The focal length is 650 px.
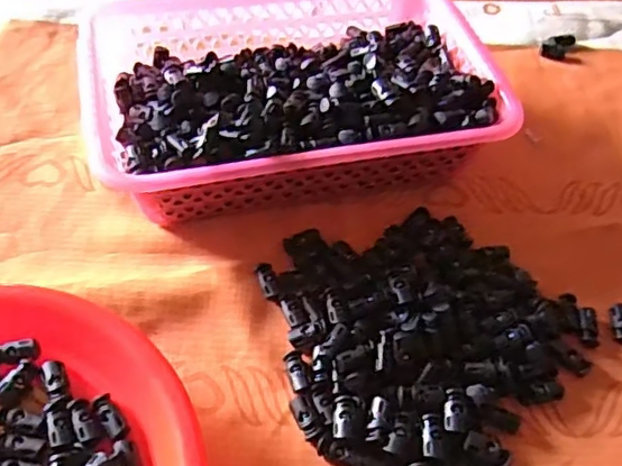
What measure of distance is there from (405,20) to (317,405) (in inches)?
14.41

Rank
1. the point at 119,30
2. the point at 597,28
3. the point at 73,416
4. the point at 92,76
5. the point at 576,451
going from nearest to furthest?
the point at 73,416 → the point at 576,451 → the point at 92,76 → the point at 119,30 → the point at 597,28

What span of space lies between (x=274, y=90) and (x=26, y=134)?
220mm

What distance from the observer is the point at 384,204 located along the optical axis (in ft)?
1.65

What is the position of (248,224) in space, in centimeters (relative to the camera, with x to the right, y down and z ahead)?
(-4.6, -0.7, 47.8)

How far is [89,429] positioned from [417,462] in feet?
0.61

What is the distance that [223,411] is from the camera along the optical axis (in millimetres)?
395

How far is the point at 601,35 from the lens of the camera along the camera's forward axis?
673 millimetres

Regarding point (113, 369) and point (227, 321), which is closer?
point (113, 369)

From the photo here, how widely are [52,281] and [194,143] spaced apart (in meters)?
0.14

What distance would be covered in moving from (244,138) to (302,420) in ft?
0.61

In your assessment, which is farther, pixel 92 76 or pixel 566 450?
pixel 92 76

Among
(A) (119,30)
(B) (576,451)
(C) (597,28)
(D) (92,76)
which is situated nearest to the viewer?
(B) (576,451)

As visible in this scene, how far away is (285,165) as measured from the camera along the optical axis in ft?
1.42

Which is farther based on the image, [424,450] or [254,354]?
[254,354]

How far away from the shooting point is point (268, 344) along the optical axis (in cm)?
42.6

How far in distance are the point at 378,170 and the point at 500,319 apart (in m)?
0.14

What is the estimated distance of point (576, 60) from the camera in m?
0.64

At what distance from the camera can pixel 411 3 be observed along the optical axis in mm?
587

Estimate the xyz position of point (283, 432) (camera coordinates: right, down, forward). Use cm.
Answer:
(-1.7, 12.0, 38.9)

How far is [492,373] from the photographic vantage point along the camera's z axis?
1.322 ft

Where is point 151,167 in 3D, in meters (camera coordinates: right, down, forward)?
(-0.107, -0.044, 0.433)

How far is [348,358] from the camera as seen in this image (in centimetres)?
40.3
